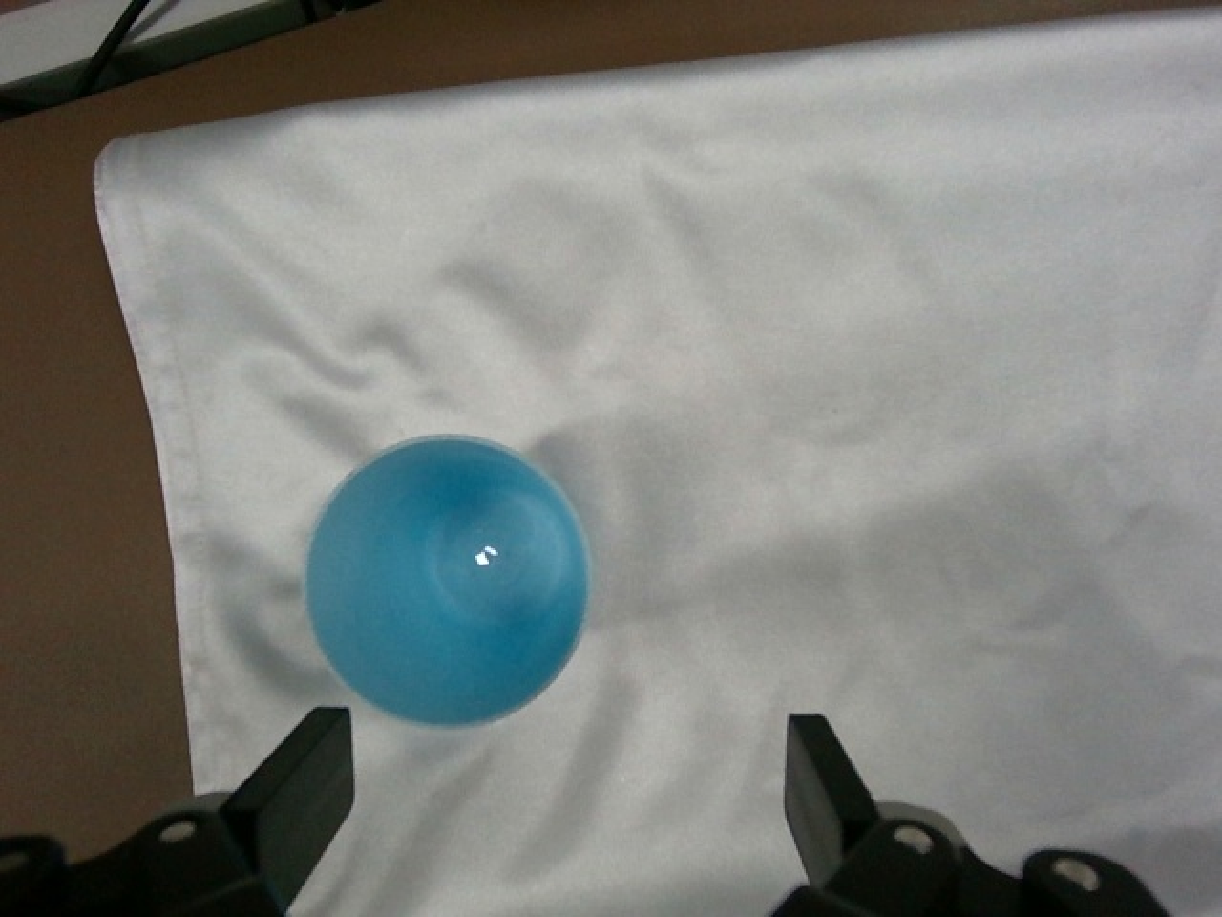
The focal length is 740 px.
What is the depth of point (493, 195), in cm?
28.0
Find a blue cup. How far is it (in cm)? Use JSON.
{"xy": [447, 568], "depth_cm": 27.4}
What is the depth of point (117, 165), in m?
0.258
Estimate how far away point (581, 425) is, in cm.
27.7
